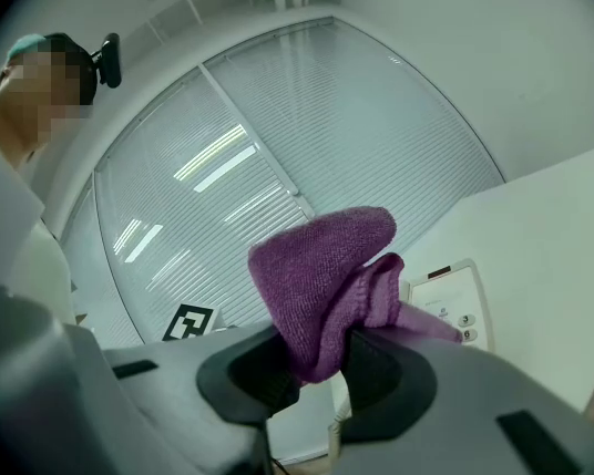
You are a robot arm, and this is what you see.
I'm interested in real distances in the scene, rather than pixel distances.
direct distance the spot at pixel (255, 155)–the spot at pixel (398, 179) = 24.5 inches
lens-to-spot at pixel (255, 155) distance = 26.3 inches
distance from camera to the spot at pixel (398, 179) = 23.9 inches
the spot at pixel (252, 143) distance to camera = 26.6 inches
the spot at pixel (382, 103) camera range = 24.5 inches
